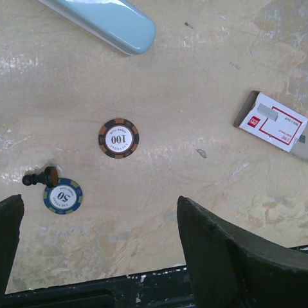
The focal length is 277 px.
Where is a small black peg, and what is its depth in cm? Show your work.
Position in the image: (40, 175)
Endpoints: (23, 176), (58, 176)
Size in the image = 58 - 23 = 35 px
Physical size ~ 3.4 cm
Depth = focal length * physical size / size in the image = 277 * 3.4 / 35 = 26.9 cm
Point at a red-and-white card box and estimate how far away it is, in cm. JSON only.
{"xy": [285, 127], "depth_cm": 27.8}
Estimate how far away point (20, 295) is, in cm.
31.3
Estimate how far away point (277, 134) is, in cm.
28.0
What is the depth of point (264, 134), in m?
0.28
